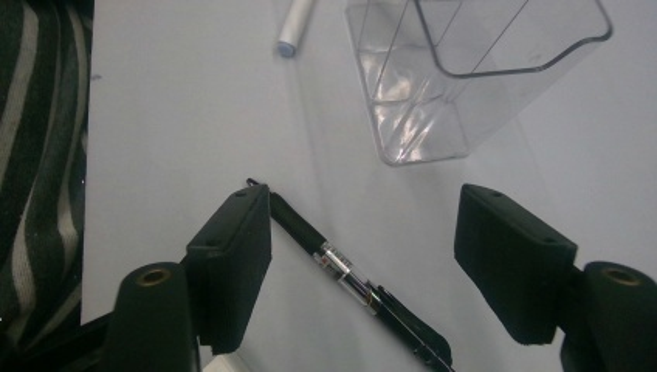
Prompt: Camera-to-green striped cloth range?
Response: About 219 mm

